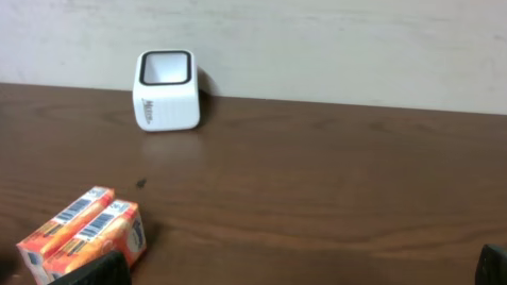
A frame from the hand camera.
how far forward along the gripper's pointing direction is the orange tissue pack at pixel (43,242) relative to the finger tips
123 mm
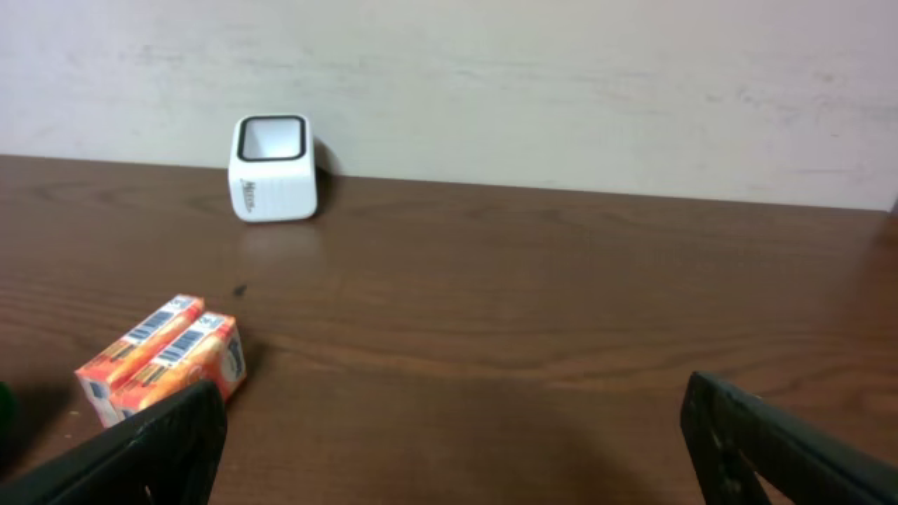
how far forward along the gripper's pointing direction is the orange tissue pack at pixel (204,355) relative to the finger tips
138 mm
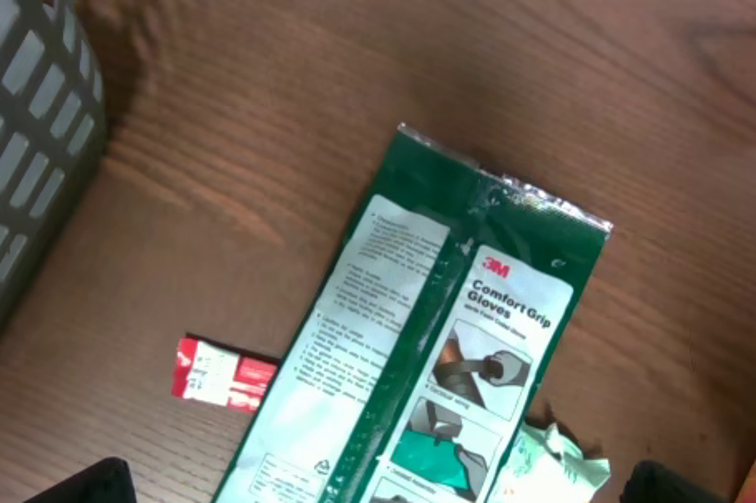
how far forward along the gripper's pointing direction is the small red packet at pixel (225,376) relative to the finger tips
183 mm
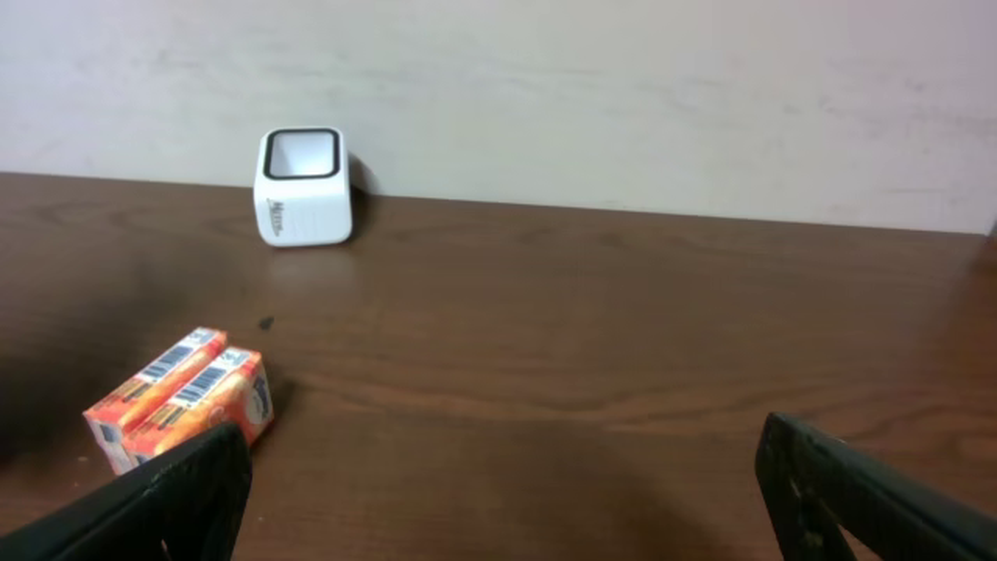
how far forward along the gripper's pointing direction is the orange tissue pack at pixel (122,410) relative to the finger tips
123 mm
